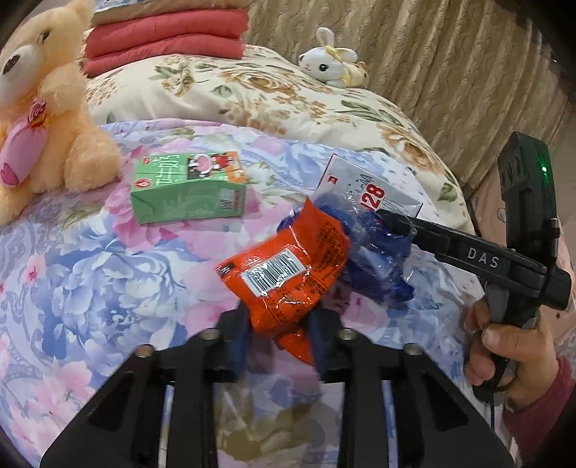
<question>Of the two, the point at (x=390, y=82) and the point at (x=173, y=63), which one is farther back?
Options: the point at (x=390, y=82) | the point at (x=173, y=63)</question>
<answer>the point at (x=390, y=82)</answer>
<question>Of the two, the point at (x=104, y=161) and the point at (x=266, y=352), which one is farther back?
Options: the point at (x=266, y=352) | the point at (x=104, y=161)</question>
<answer>the point at (x=104, y=161)</answer>
<question>Of the two, the point at (x=158, y=114) and the point at (x=385, y=286), which one is farther back?
Options: the point at (x=158, y=114) | the point at (x=385, y=286)</question>
<answer>the point at (x=158, y=114)</answer>
<question>Find the distance between the point at (x=404, y=289) and the camera.
Options: 25 centimetres | 12 centimetres | 53 centimetres | 6 centimetres</question>
<answer>12 centimetres</answer>
